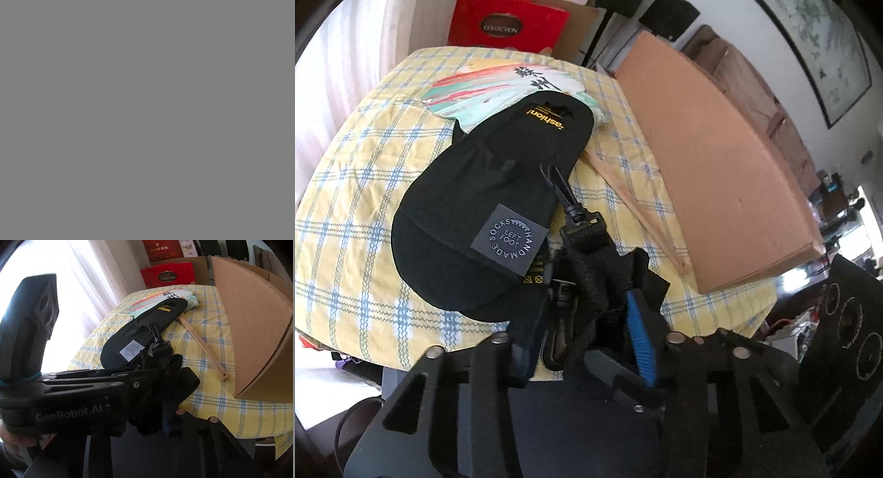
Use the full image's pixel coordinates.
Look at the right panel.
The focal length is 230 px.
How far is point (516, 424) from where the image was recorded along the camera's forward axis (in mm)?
94

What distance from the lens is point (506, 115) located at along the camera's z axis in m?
0.161

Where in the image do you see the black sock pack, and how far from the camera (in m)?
(486, 220), 0.122 m

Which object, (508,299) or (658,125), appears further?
(658,125)

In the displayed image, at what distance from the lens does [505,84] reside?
19.5 centimetres

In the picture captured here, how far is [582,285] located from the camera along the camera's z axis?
118 millimetres

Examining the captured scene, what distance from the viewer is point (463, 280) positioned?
10.6 centimetres

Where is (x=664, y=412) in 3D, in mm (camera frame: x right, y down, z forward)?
(21, 48, 46)

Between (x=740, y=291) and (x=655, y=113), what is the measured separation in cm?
23.5

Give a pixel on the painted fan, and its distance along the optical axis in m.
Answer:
[501, 88], 0.189 m

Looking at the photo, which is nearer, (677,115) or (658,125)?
(677,115)

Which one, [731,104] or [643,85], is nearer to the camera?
[731,104]

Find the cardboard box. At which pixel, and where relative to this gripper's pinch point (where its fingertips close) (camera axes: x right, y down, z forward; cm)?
(717, 183), offset (11.3, -8.1, 3.9)

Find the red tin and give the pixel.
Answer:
(508,26)

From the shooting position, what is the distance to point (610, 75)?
62.7 centimetres

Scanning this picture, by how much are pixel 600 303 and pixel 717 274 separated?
116 millimetres

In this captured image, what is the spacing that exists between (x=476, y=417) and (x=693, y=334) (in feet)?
0.552

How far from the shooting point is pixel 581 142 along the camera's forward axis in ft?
0.589

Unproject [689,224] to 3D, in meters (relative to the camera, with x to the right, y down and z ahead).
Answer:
(0.097, -0.012, 0.198)

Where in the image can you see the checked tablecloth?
(349, 220)

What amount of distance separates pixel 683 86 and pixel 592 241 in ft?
0.684

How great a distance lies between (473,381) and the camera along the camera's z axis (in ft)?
0.176
